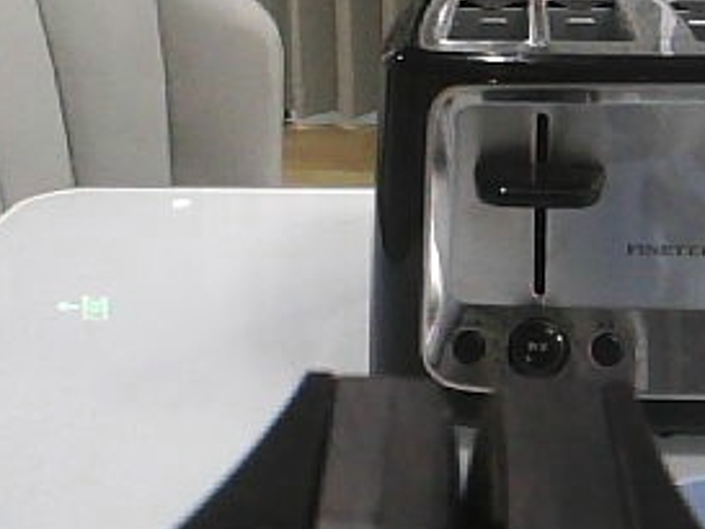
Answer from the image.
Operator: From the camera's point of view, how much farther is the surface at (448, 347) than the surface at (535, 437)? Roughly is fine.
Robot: approx. 45 cm
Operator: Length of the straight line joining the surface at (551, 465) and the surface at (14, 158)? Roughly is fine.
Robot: approx. 155 cm
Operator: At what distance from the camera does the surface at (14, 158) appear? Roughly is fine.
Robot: approx. 159 cm
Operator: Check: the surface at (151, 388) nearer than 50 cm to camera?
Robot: no
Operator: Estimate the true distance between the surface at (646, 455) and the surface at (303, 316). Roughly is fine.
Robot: approx. 62 cm
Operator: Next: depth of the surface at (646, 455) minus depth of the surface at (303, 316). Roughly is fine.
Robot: approx. -62 cm
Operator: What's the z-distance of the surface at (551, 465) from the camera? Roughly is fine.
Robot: approx. 10 cm
